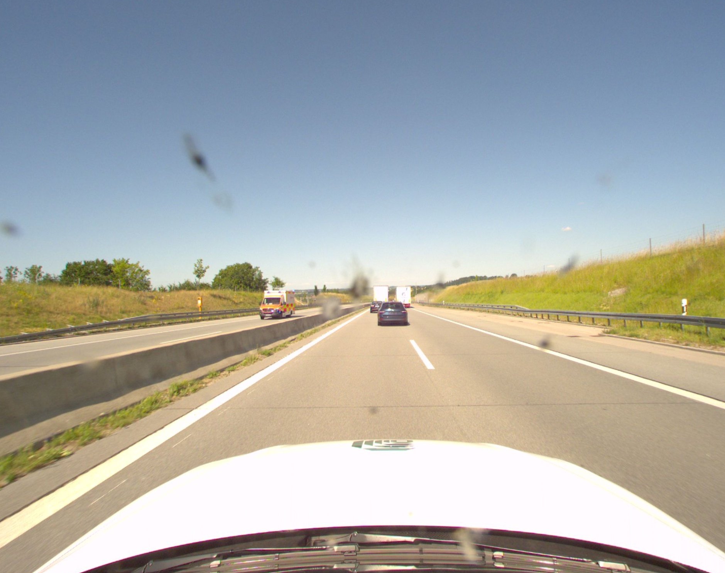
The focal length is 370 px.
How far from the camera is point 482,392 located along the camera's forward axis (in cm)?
595

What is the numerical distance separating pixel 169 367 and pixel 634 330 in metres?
16.3

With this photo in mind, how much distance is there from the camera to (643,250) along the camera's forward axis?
2527 cm

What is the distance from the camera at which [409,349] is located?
1144 centimetres

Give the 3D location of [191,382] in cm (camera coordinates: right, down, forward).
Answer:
(-312, 176, 697)

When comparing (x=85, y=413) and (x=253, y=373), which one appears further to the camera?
(x=253, y=373)

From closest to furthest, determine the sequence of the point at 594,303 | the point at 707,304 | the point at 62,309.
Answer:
the point at 707,304 → the point at 594,303 → the point at 62,309

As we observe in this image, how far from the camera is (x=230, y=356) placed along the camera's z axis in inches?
363

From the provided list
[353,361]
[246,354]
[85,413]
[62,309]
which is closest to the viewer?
[85,413]

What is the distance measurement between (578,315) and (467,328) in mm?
6824

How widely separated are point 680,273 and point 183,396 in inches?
858

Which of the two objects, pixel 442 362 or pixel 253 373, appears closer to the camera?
pixel 253 373

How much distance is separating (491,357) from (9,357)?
15584mm

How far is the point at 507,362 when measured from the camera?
8731mm

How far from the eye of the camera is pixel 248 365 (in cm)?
914

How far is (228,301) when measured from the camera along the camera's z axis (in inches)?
2058

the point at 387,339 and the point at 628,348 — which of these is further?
the point at 387,339

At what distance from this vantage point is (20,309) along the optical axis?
23.7 m

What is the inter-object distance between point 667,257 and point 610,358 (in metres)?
16.2

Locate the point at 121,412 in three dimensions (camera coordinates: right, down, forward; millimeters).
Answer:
(-3233, 1687, 5141)

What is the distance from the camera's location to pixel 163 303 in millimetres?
39377

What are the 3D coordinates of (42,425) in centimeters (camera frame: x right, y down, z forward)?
(-357, 155, 430)

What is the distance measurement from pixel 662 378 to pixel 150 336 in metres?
21.4
